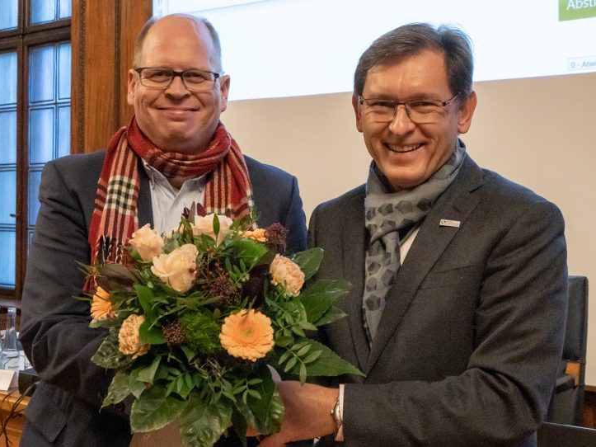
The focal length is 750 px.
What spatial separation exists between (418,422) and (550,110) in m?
1.66

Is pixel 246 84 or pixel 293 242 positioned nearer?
pixel 293 242

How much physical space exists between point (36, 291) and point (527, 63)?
1.81 meters

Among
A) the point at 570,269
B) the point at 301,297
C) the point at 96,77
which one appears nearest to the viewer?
the point at 301,297

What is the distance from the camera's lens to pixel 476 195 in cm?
143

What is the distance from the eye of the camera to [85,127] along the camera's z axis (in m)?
4.03

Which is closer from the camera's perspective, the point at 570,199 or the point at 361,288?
the point at 361,288

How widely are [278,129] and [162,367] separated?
7.14 ft

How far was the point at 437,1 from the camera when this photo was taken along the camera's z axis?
2743mm

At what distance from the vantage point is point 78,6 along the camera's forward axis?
4.07 meters

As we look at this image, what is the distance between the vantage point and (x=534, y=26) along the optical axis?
2.54m

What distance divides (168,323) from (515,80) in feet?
6.22

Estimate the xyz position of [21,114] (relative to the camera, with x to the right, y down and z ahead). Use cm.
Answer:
(-248, -98, 672)

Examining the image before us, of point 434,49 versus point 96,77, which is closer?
point 434,49

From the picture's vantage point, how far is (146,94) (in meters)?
1.80

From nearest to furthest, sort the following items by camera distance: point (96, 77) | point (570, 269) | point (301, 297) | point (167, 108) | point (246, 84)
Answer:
point (301, 297) < point (167, 108) < point (570, 269) < point (246, 84) < point (96, 77)

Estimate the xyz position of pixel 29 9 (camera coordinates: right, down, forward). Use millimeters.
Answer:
(-2360, -1879, 6580)

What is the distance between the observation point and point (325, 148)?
3.14 meters

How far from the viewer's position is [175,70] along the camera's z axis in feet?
5.92

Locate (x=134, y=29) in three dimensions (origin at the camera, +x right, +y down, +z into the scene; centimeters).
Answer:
(-84, -100, 388)

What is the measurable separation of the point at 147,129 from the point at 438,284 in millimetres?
866

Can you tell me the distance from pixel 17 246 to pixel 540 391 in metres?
6.04

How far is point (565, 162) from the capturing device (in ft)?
8.56
